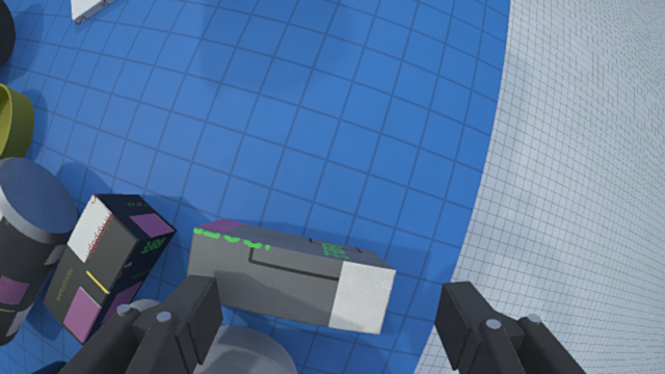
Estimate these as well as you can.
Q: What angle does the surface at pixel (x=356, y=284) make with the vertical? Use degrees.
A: 90
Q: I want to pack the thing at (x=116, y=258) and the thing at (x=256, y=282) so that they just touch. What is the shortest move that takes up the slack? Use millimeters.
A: 26
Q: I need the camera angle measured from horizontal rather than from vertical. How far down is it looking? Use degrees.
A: 85
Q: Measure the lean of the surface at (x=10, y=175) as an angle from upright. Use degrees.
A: 0
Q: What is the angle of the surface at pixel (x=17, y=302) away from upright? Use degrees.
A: 16
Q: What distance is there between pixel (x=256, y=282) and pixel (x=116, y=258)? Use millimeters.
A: 66
